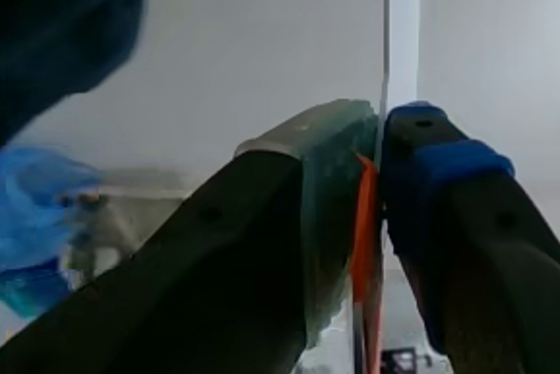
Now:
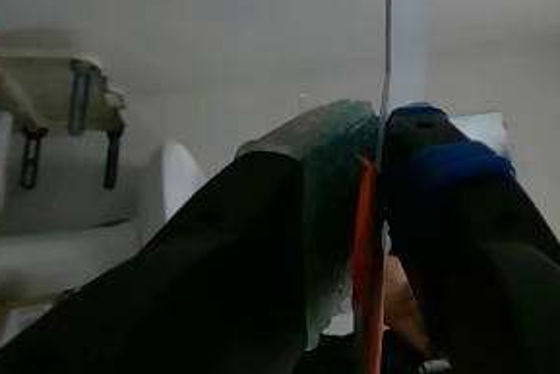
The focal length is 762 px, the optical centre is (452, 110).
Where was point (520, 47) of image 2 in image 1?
out of view
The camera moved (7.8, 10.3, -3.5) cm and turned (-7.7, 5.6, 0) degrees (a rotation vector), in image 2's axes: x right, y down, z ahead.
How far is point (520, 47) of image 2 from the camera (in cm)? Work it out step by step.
Same point in image 1: out of view, so can't triangulate
Depth by eye ≈ 258.8 cm
